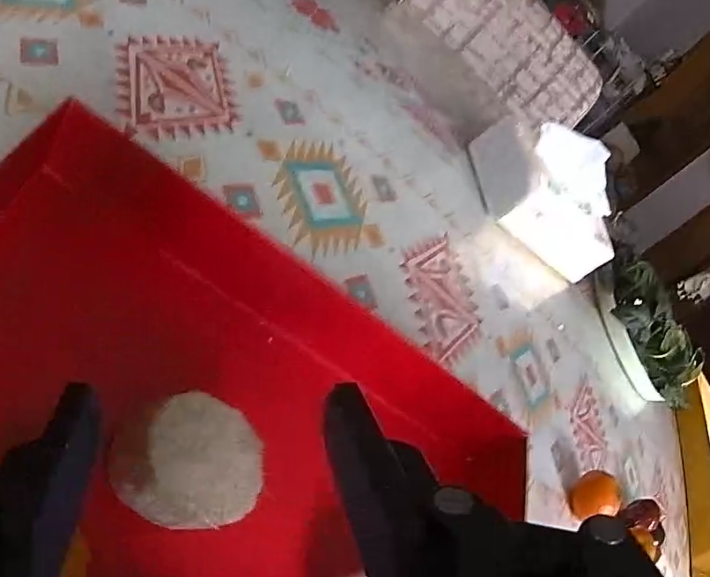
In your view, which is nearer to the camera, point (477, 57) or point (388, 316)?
point (388, 316)

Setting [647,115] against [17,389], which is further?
[647,115]

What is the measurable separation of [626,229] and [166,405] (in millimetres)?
566

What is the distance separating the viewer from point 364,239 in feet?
0.928

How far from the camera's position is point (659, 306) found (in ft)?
1.662

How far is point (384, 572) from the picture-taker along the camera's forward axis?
0.250 ft

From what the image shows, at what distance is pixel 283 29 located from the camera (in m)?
0.350

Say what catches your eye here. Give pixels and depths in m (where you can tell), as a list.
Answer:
- orange [60, 573]
- red tray [129, 277]: 0.169 m

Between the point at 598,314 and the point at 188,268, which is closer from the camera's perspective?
the point at 188,268

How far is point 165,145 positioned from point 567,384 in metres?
0.329

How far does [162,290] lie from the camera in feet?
0.580

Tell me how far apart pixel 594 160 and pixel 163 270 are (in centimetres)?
40.1

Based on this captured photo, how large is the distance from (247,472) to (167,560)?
3.9cm

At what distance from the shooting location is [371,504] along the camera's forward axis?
0.086 m

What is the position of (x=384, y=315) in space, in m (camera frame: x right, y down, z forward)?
(0.015, 0.013, 0.265)

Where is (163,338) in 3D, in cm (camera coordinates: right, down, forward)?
(-6.2, 1.7, 16.9)

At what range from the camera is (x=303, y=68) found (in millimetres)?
336

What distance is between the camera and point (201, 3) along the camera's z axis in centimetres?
29.7
